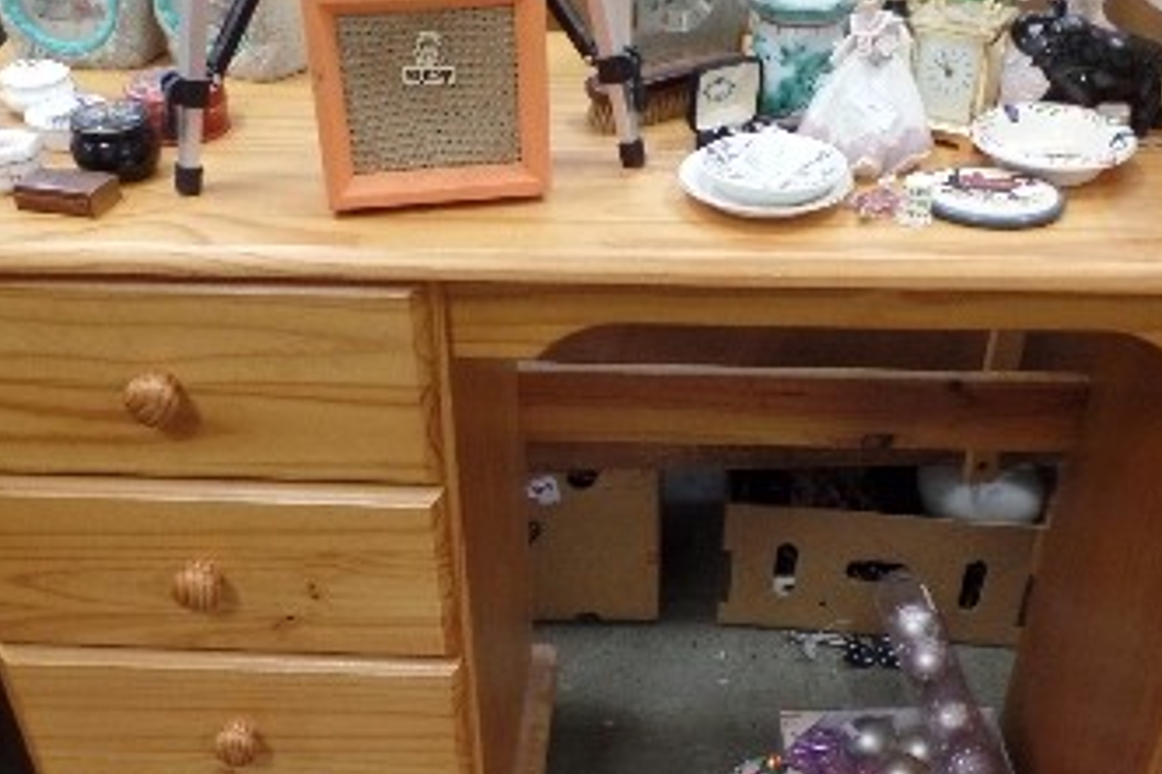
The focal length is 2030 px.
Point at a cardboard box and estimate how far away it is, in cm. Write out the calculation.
Pixel: (859, 555)
Opposite edges: (726, 558), (1034, 579)
Span in the image = √((1034 − 726)² + (579 − 558)²) = 309 px
Real span ≈ 34.9 cm
Depth = focal length × real span / span in the image = 2030 × 34.9 / 309 = 229.3 cm
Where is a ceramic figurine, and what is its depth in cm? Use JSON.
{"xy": [873, 92], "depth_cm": 159.2}
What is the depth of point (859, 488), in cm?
234.1
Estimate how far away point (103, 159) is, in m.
1.548
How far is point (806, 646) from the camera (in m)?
2.340
